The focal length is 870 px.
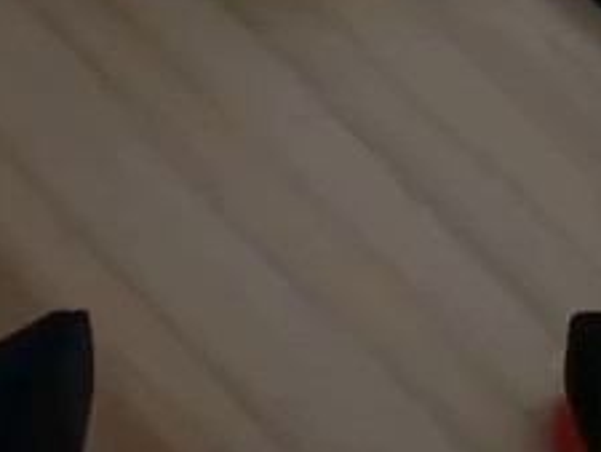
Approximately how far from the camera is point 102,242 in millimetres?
253

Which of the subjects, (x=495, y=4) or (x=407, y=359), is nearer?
(x=407, y=359)

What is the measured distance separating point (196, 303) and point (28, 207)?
2.26 inches

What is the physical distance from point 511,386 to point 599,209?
0.078 m

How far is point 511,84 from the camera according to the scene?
323 mm

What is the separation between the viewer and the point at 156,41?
0.951 feet

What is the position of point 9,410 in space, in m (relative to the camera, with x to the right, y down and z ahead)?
(-0.027, 0.017, 0.078)

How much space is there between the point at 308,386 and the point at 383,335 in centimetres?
2.9

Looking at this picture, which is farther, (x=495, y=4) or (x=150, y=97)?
(x=495, y=4)

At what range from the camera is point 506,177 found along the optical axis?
0.303 m

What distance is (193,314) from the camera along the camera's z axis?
251mm

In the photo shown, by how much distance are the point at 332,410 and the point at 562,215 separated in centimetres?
11.1

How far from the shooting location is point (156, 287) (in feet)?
0.827

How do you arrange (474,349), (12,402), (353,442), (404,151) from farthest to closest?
1. (404,151)
2. (474,349)
3. (353,442)
4. (12,402)

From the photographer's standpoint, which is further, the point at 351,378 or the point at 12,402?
the point at 351,378

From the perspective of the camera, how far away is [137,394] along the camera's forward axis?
0.778 feet

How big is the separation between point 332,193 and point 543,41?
11.8 cm

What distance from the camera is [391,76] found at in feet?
1.016

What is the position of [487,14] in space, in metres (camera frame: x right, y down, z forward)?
(0.072, -0.082, 0.335)

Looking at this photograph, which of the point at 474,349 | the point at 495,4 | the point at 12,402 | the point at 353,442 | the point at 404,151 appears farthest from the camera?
the point at 495,4

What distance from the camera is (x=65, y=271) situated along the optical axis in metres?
0.247

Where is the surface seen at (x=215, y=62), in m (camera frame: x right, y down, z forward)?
(-0.029, -0.056, 0.292)

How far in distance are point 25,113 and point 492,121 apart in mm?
161
